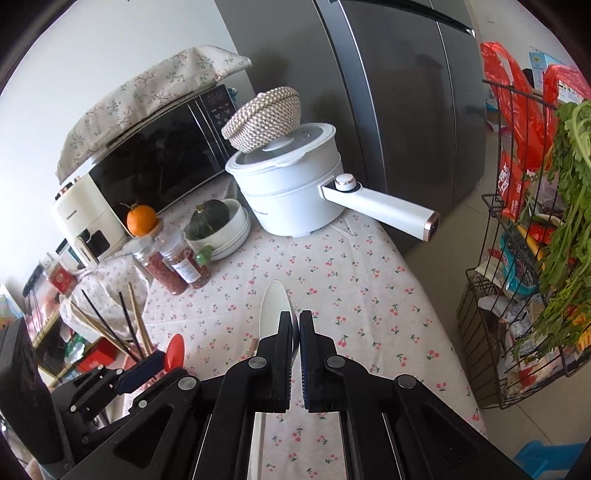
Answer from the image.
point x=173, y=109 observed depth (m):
0.429
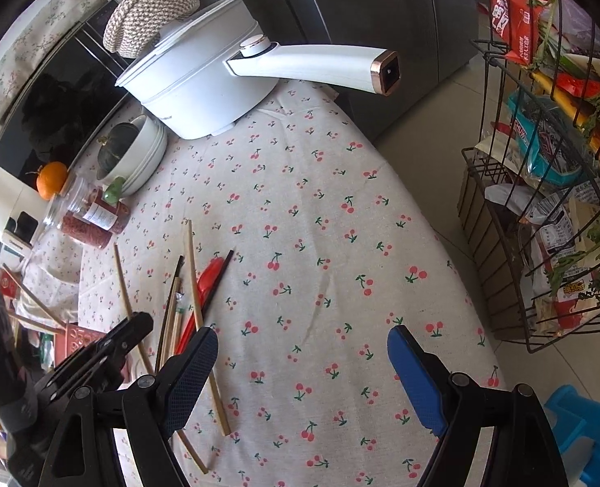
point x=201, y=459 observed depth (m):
0.174
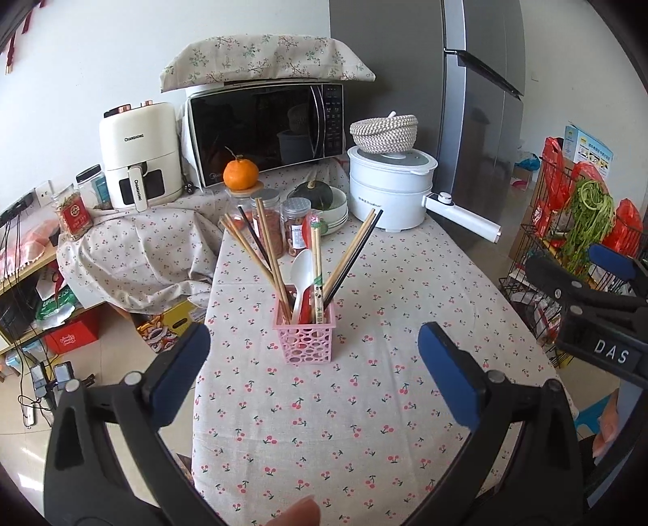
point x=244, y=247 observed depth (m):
0.301
